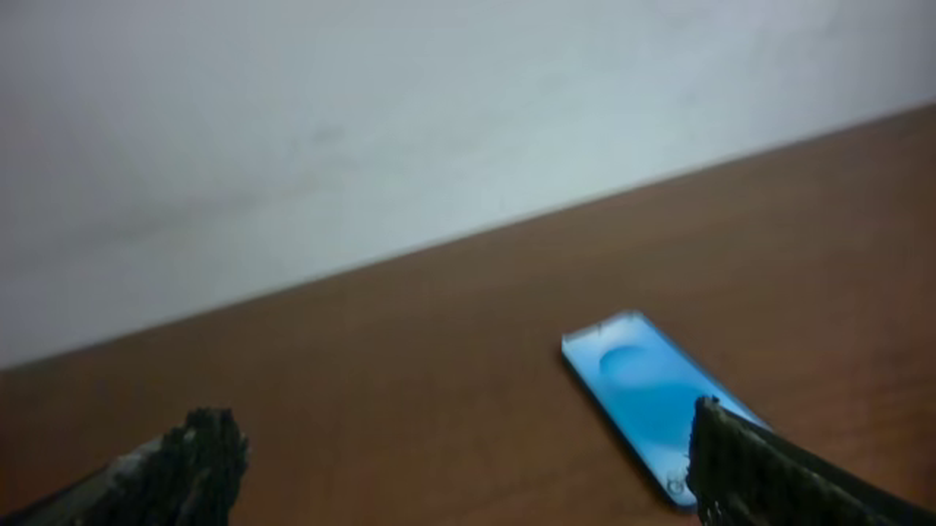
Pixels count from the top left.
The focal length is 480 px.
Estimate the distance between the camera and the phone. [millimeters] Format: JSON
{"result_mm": 330}
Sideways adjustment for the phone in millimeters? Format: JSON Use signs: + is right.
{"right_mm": 123}
